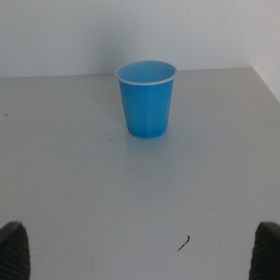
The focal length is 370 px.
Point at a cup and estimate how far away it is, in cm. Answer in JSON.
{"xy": [146, 98], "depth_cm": 40.6}
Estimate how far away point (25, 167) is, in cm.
41.4
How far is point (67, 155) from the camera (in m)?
0.429
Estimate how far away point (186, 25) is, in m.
0.581
